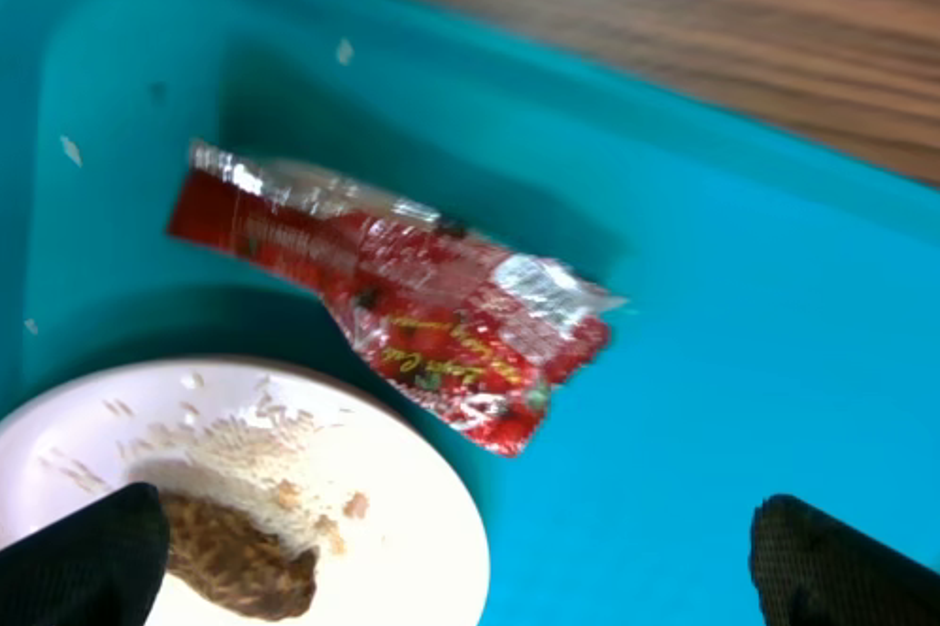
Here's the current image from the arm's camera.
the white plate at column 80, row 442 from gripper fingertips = 0.176m
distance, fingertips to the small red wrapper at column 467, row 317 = 0.086m
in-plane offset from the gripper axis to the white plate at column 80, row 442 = left 0.132m; down 0.064m
